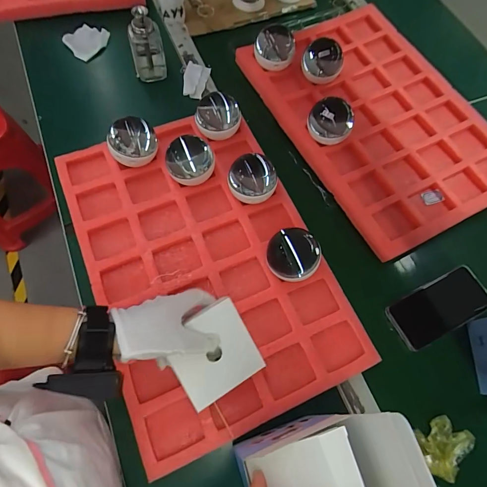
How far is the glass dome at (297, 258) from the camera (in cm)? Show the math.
Edges: (266, 254), (322, 254)
Actual span ≈ 8.0 cm
Apparent span = 322 - 266 = 56 px
Focal length ≈ 340 px
Depth = focal length × actual span / apparent span = 340 × 8.0 / 56 = 48.6 cm
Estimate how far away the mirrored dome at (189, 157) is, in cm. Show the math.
Edges: (189, 134), (189, 186)
Actual span ≈ 8.2 cm
Apparent span = 186 - 134 = 52 px
Depth = focal length × actual span / apparent span = 340 × 8.2 / 52 = 53.6 cm
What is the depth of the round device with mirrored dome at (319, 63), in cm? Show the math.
Edges: (323, 36), (322, 84)
Actual span ≈ 9.0 cm
Apparent span = √((323 - 322)² + (84 - 36)²) = 48 px
Depth = focal length × actual span / apparent span = 340 × 9.0 / 48 = 63.8 cm
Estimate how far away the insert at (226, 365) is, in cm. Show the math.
Edges: (176, 377), (249, 332)
Actual span ≈ 10.5 cm
Apparent span = √((249 - 176)² + (377 - 332)²) = 86 px
Depth = focal length × actual span / apparent span = 340 × 10.5 / 86 = 41.5 cm
